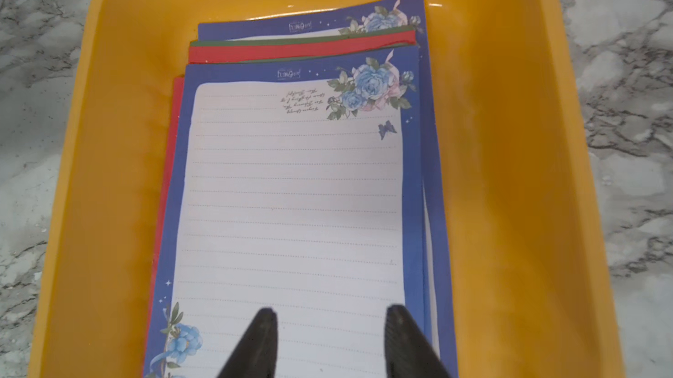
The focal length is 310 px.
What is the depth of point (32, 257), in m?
0.23
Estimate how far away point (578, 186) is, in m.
0.13
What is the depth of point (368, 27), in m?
0.21
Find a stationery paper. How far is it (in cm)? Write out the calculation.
Location: (295, 221)
Endpoints: (163, 236), (423, 236)
Size in the image = 423 - 163 = 260 px
True size ~ 16.3 cm
Distance from the camera = focal length * true size / size in the image = 310 * 16.3 / 260 = 19.4 cm
